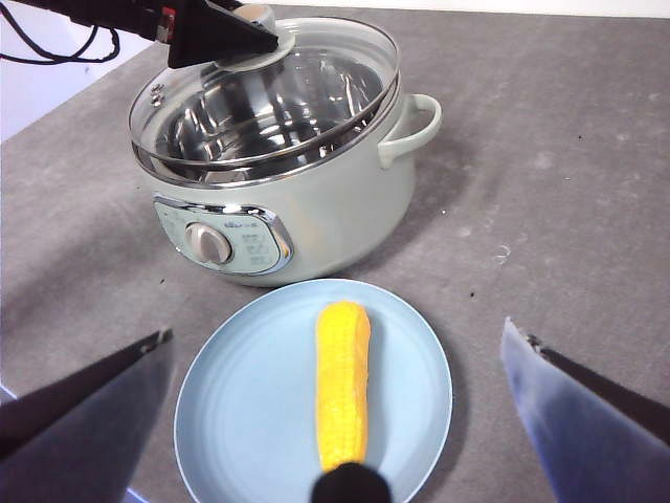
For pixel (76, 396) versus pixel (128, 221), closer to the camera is pixel (76, 396).
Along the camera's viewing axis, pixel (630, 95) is 0.523 metres out.
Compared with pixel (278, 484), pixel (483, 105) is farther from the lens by 0.253 metres.
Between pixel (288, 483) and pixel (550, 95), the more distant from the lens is pixel (550, 95).
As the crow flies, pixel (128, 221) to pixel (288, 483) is 0.365 metres.
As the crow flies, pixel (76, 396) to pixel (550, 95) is 0.585 metres.
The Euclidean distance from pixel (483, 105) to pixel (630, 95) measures 0.156 metres.
